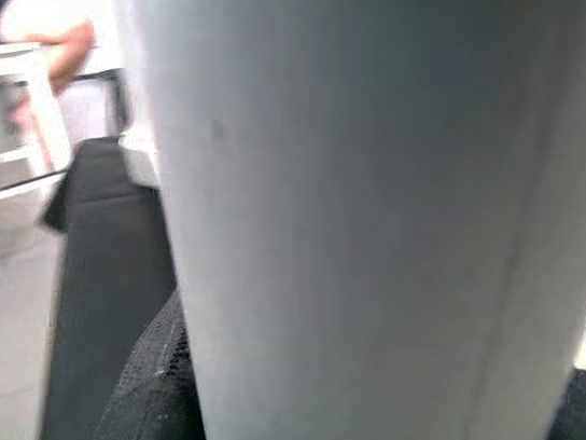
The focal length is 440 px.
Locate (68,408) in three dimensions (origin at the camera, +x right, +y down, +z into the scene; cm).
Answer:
(-8.9, 7.4, 17.5)

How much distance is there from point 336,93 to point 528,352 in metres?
0.04

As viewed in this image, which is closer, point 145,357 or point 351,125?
point 351,125

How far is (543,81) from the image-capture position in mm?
40

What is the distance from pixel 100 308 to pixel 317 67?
0.684 ft

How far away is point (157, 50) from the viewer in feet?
0.15

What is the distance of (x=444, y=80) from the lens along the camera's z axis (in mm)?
40

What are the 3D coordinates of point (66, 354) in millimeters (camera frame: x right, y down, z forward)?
(-101, 60, 196)

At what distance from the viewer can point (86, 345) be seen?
7.82 inches

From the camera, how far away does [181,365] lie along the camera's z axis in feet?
0.21

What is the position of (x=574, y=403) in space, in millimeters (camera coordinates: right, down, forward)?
(42, 27, 66)

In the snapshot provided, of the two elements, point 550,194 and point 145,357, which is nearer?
point 550,194

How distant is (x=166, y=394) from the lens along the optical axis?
0.06m

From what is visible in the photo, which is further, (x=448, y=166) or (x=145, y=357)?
(x=145, y=357)

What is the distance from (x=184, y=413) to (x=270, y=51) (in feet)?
0.16

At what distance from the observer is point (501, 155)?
4.3cm

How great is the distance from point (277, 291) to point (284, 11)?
3.1 centimetres

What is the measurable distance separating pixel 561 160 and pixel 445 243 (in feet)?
0.05

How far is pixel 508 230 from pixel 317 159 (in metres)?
0.02

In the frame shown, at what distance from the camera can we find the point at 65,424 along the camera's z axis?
170 mm

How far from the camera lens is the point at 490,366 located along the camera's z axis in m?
0.06
